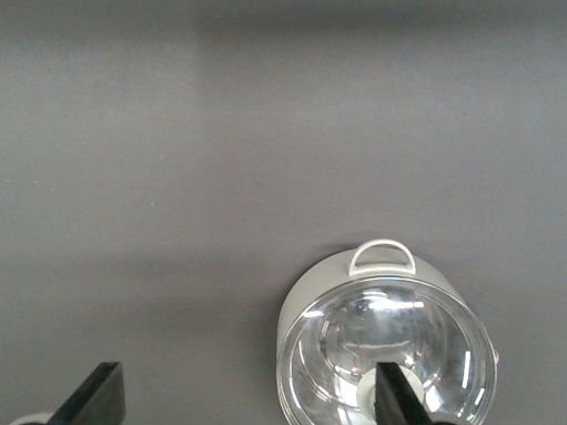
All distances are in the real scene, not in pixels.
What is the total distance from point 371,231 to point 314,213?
0.261 feet

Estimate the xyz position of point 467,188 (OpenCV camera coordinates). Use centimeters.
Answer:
(24.0, -3.1, 56.8)

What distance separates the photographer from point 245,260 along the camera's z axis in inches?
23.21

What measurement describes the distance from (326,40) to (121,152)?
0.995 feet

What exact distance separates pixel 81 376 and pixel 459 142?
0.630 m

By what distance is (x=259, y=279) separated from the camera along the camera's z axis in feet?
1.947

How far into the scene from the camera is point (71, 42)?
1.802 feet

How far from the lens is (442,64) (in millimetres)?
545

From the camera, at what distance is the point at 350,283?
1.509 ft

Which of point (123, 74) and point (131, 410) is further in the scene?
point (131, 410)

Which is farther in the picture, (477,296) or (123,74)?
(477,296)

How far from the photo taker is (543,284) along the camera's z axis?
0.586m

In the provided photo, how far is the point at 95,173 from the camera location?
0.575 meters

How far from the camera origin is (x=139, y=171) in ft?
1.880

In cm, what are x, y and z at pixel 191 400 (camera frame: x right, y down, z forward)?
(-13.7, 28.0, 62.5)

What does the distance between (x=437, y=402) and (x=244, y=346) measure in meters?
0.264

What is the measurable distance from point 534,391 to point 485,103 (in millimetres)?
409

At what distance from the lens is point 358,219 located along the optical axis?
0.577 meters

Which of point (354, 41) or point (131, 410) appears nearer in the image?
point (354, 41)

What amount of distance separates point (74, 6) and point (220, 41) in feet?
0.629

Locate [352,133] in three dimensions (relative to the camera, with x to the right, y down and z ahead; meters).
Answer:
(0.088, -0.101, 0.560)
